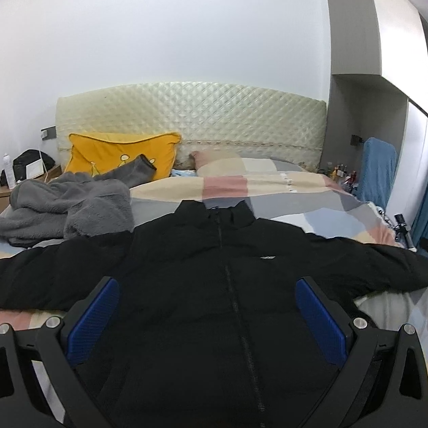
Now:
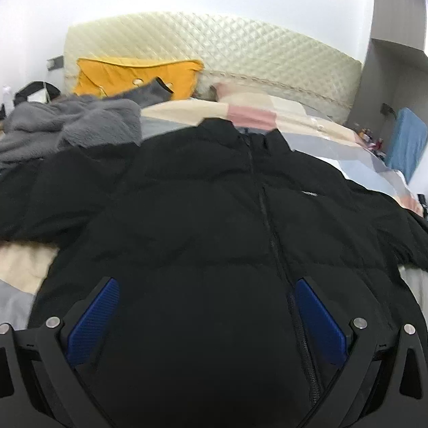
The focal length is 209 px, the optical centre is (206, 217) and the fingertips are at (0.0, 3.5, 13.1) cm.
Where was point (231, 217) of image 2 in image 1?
[202, 287]
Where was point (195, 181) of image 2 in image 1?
[175, 261]
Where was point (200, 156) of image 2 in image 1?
[178, 240]
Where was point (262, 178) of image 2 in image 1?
[228, 251]
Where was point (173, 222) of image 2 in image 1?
[161, 294]
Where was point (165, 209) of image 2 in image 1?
[155, 285]
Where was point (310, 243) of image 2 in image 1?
[262, 299]
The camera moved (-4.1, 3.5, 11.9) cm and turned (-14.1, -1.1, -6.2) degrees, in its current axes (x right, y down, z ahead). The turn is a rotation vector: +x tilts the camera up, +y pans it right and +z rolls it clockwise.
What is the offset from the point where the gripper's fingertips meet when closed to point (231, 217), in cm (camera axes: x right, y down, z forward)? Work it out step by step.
Same point in image 1: (202, 287)
Lens distortion: small
With the camera's turn undone = (202, 287) rotated by (14.1, 1.1, 6.2) degrees = (202, 233)
Parallax in x = 202 - 231 = -29 px
Pixels from centre = 202 - 206 = -4 px
Depth = (focal length * move right - pixels from centre * move ahead) / parallax = (209 * (-4.1) - (-4) * 11.9) / (-29) = (-856.9 - (-47.6)) / (-29) = -809.3 / (-29) = 27.9 cm
Right of the camera = (x - centre x) * depth / focal length = (231 - 206) * 27.9 / 209 = 3.3 cm
Down from the camera = (y - centre y) * depth / focal length = (217 - 217) * 27.9 / 209 = 0.0 cm
Offset = (right, down, depth) - fingertips = (3.3, 0.0, 27.9) - (0.0, 3.5, 13.1) = (3.3, -3.5, 14.8) cm
Between the fingers? no
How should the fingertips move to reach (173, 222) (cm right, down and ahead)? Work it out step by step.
Same point in image 1: (161, 294)
Lens distortion: too large to triangulate
Estimated depth: about 26.0 cm
Right of the camera = (x - centre x) * depth / focal length = (173 - 206) * 26.0 / 209 = -4.1 cm
Down from the camera = (y - centre y) * depth / focal length = (222 - 217) * 26.0 / 209 = 0.6 cm
Offset = (right, down, depth) - fingertips = (-4.1, 0.6, 26.0) - (0.0, 3.5, 13.1) = (-4.1, -2.9, 12.9) cm
Between the fingers? no
